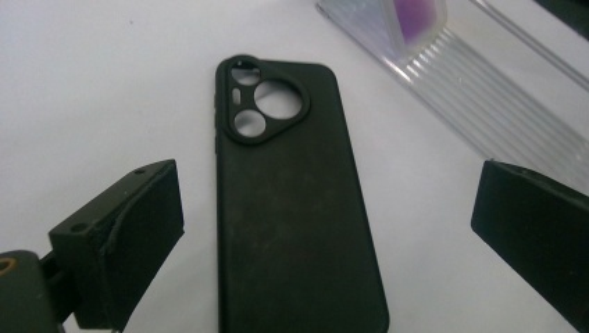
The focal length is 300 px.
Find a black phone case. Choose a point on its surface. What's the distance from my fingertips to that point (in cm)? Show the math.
Where the fingertips would meet: pixel (321, 183), depth ≈ 11.2 cm
Black phone case: pixel (302, 285), depth ≈ 13.5 cm
Ahead = object depth - fingertip depth = 13.5 - 11.2 = 2.3 cm
Right of the fingertips ≈ -0.7 cm
Down from the fingertips ≈ 4.7 cm
Total distance = sqrt(ahead^2 + right^2 + down^2) = sqrt(2.3^2 + (-0.7)^2 + 4.7^2) = 5.3 cm
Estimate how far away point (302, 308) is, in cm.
13.1
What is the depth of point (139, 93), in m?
0.171
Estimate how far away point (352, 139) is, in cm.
18.8
